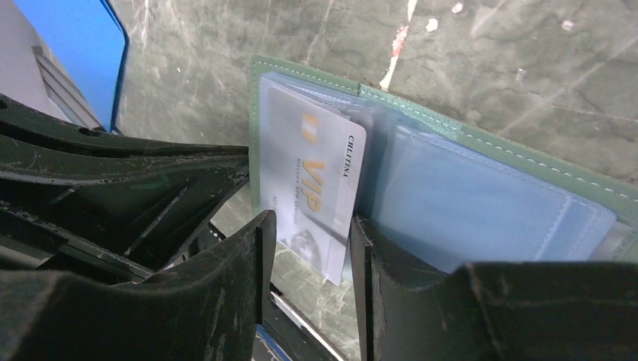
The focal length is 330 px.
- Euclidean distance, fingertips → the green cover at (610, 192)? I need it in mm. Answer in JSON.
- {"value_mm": 105}
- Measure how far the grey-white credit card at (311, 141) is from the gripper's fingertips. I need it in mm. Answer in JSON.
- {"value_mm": 37}
